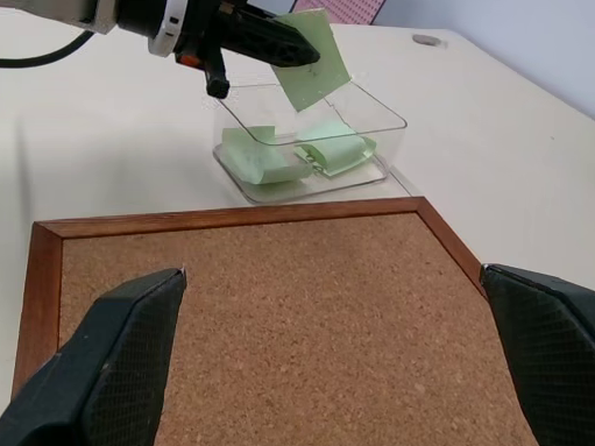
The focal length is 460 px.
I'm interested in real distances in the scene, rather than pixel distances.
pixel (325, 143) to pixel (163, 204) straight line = 140 mm
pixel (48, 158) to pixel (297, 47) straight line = 215 mm
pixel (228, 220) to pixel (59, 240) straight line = 109 mm
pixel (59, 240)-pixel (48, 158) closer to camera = pixel (59, 240)
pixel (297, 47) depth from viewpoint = 323 mm
